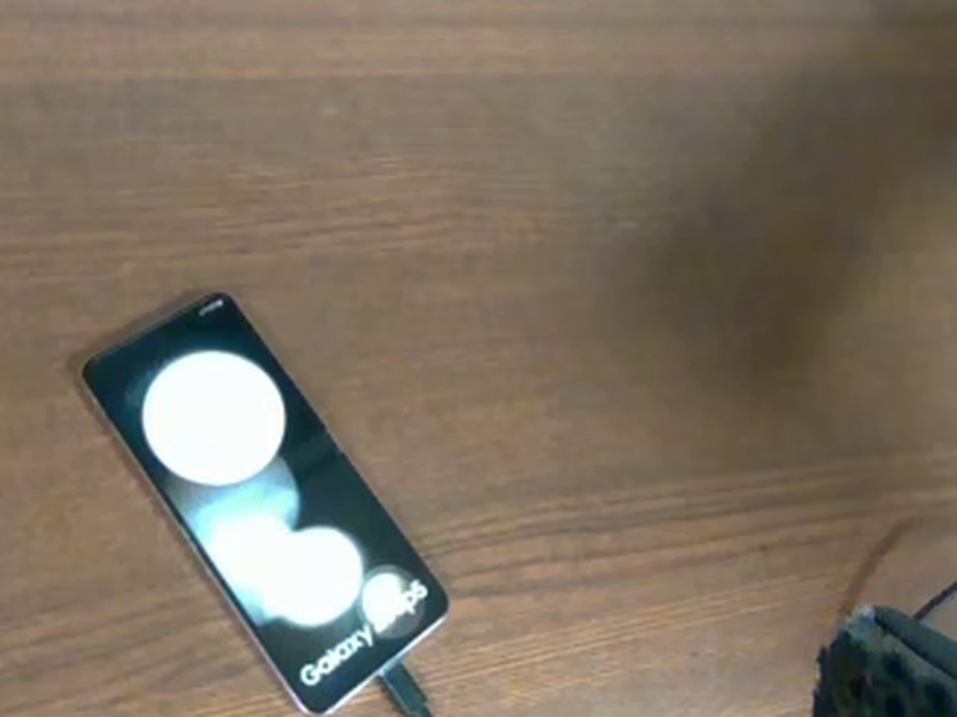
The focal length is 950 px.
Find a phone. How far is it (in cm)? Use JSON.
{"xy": [308, 557], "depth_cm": 37.1}
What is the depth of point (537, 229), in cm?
48.1
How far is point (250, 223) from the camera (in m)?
0.437
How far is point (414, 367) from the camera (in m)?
0.427
